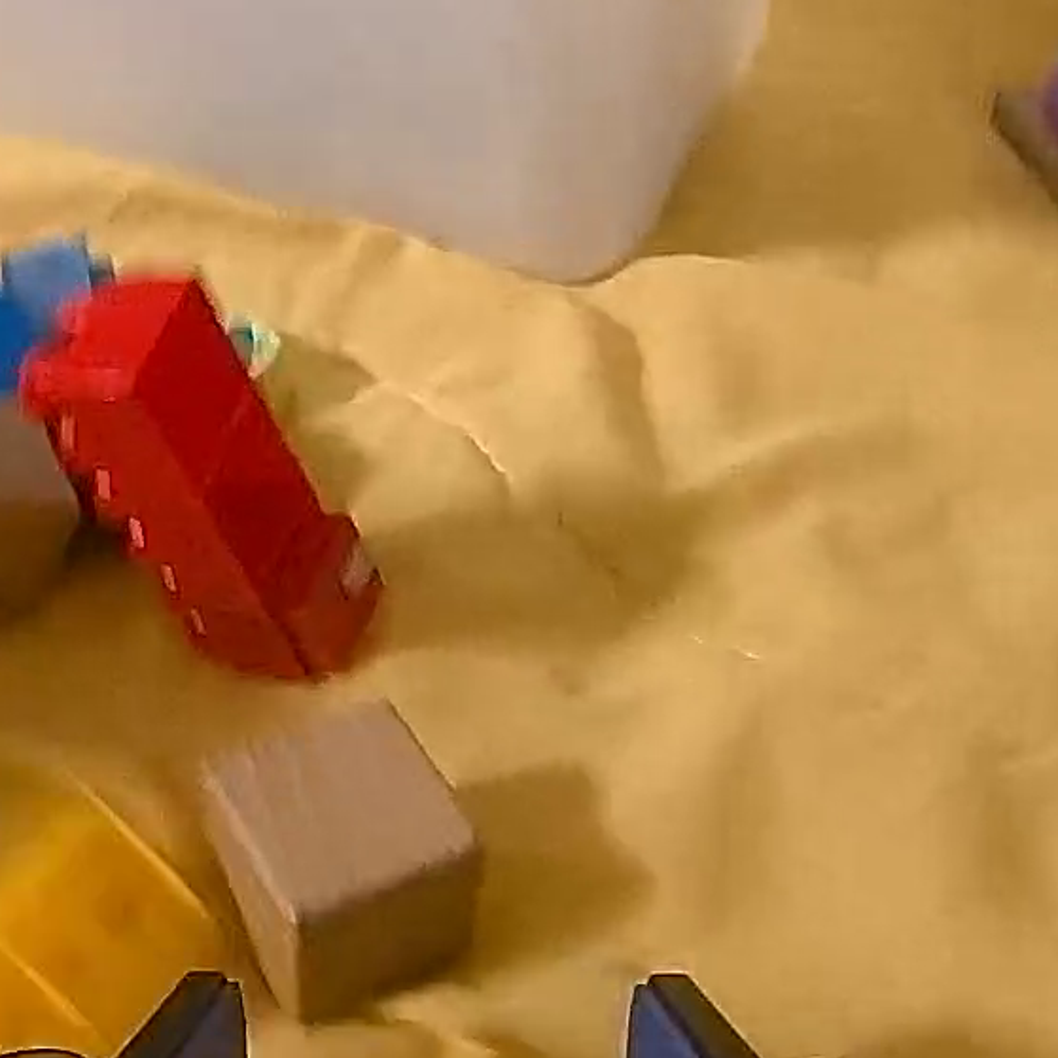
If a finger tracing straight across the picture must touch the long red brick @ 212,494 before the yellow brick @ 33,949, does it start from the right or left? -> right
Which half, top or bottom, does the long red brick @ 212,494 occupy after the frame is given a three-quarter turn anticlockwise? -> top
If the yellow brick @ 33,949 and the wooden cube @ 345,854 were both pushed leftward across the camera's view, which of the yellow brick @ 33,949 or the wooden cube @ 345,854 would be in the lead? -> the yellow brick
